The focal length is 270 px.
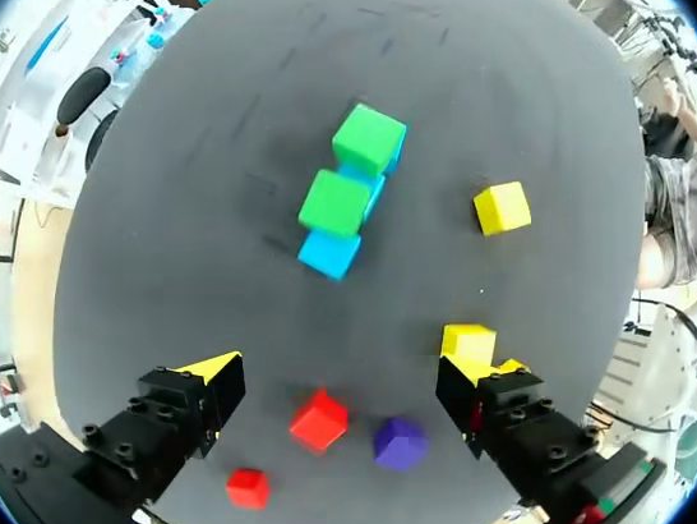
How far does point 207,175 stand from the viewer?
0.660 ft

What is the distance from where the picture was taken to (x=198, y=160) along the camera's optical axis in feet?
0.663

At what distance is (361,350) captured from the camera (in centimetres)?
19.3

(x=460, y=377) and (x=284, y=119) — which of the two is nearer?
(x=460, y=377)

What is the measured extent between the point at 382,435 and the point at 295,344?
0.102 meters

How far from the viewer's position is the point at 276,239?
0.198 metres

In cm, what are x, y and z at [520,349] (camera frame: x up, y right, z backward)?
(-7.5, 14.7, -18.7)

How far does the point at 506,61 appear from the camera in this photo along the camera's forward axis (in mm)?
194

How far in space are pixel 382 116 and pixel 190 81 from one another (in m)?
0.233

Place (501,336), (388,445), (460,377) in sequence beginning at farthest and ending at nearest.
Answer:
(501,336) → (388,445) → (460,377)

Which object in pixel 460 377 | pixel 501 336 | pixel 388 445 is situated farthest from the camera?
pixel 501 336

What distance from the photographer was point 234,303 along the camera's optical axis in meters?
0.197

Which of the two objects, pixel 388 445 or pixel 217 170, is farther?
pixel 217 170

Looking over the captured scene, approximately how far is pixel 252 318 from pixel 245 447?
5.16 inches

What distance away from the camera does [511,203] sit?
0.161 meters

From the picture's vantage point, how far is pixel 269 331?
196 millimetres

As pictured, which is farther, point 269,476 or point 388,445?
point 269,476

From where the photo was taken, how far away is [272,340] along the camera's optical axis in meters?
0.195

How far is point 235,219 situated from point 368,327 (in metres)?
0.133

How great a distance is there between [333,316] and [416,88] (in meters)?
0.205

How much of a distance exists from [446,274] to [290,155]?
0.152 metres

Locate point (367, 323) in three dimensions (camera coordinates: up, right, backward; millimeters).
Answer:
(-45, 14, -193)

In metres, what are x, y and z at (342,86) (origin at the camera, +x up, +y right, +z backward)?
(0.153, -0.004, -0.199)
